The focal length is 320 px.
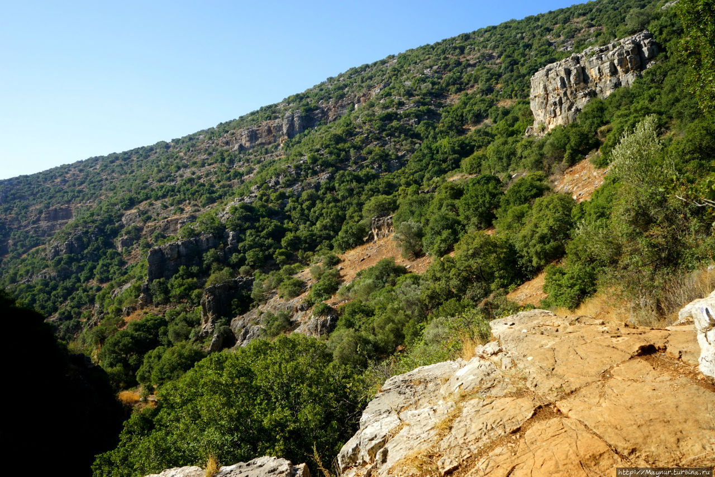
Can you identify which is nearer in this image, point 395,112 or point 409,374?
point 409,374

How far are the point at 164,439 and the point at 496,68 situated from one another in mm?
77866

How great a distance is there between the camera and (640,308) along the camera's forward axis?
283 inches

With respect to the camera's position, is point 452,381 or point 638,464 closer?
point 638,464

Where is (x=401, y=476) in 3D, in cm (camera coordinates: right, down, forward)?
(52, 281, 383)

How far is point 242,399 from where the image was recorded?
9.48 m

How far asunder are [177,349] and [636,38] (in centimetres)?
4949

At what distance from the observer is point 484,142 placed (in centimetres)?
4928

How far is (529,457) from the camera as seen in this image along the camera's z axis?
333cm

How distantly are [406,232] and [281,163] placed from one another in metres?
42.3

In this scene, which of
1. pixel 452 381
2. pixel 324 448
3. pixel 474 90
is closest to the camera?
pixel 452 381

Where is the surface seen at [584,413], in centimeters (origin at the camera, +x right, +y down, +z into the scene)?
(252, 194, 361)

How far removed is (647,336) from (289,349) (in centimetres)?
1040

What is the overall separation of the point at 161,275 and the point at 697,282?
167ft

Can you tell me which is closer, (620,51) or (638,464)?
(638,464)

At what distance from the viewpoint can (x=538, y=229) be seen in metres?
18.0

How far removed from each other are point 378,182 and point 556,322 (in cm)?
4754

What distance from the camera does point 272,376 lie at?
1001 centimetres

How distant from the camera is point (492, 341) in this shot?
605 cm

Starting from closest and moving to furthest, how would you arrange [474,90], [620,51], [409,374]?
[409,374] → [620,51] → [474,90]

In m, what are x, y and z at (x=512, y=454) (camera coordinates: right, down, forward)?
(1.66, 2.31, 3.47)

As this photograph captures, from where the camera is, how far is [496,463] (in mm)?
3451

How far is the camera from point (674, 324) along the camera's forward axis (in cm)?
537
